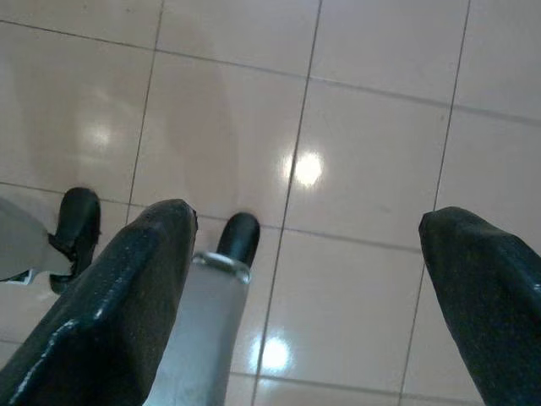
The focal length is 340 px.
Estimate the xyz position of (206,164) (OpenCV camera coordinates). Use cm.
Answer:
(-11.6, -6.2, 62.2)

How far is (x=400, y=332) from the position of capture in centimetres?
65.8

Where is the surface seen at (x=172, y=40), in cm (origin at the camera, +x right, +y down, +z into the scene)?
(-17.8, -28.7, 61.8)

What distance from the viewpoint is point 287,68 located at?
629mm

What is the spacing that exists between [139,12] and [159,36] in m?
0.056

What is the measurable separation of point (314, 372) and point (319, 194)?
33.8cm

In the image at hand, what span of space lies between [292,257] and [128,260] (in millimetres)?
587

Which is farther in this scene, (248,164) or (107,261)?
(248,164)

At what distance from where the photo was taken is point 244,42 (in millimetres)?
624

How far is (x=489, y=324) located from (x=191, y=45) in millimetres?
656

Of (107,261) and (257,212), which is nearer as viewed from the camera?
(107,261)

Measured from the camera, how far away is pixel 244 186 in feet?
2.058

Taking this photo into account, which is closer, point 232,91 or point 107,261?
point 107,261

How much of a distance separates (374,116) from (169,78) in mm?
385

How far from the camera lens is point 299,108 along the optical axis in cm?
63.2

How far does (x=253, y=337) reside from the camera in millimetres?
636

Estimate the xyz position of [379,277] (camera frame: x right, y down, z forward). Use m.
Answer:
(0.208, 0.150, 0.653)

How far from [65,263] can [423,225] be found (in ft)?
1.980

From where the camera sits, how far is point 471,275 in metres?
0.075

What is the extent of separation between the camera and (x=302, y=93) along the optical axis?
0.632 meters

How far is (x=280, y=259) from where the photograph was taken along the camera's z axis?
0.638 metres
